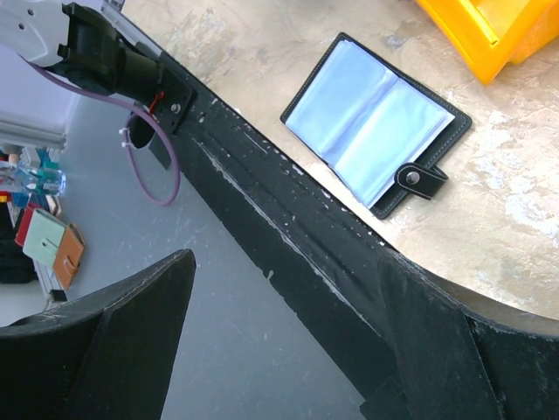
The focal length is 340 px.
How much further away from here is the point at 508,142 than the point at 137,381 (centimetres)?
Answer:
Roughly 14.6 cm farther from the camera.
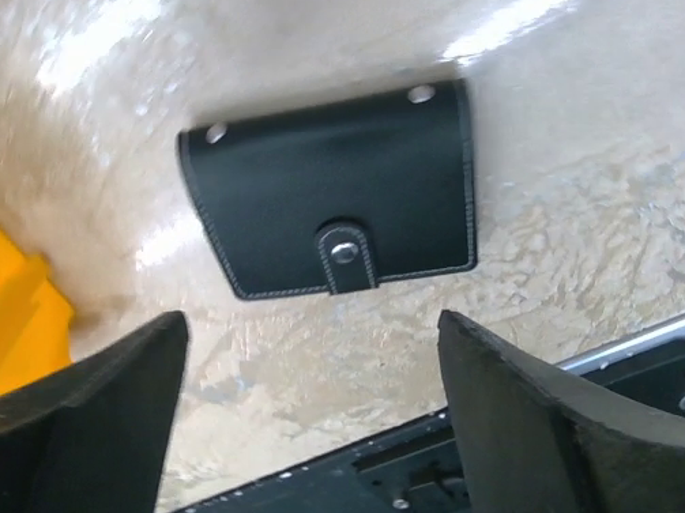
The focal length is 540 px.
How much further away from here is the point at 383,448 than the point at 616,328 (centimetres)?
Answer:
Roughly 5.9 cm farther from the camera.
